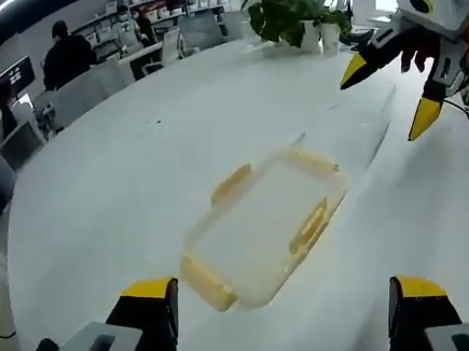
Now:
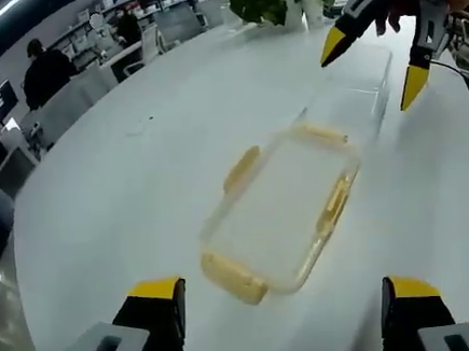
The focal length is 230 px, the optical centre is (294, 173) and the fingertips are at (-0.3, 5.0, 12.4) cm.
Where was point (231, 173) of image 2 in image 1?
[220, 187]
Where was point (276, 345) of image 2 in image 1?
out of view
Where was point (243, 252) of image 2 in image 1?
[220, 262]
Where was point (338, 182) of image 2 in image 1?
[317, 209]
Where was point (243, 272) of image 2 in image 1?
[215, 280]
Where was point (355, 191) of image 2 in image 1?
[337, 218]
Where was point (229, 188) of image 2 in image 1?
[216, 201]
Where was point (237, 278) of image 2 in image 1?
[209, 284]
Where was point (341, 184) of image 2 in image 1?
[320, 212]
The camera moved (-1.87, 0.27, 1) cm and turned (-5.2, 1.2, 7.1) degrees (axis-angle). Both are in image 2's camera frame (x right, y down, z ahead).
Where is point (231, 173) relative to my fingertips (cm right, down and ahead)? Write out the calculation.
Same point in image 1: (220, 187)
Lens distortion: too large to triangulate
Estimated depth ≈ 21.5 cm
Right of the camera ≈ -6.1 cm
Down from the camera ≈ 0.0 cm
Offset = (right, down, depth) - fingertips = (-6.1, 0.0, 21.5) - (-0.3, 5.0, 12.4) = (-5.8, -5.0, 9.1) cm
Is that point where the fingertips would close? no
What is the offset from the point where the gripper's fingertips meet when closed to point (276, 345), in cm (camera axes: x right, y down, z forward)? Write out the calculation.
Same point in image 1: out of view, so can't triangulate
Estimated depth ≈ 13.7 cm
Right of the camera ≈ -1.4 cm
Down from the camera ≈ 13.0 cm
Offset = (right, down, depth) - fingertips = (-1.4, 13.0, 13.7) - (-0.3, 5.0, 12.4) = (-1.1, 8.0, 1.3) cm
Is that point where the fingertips would close? no
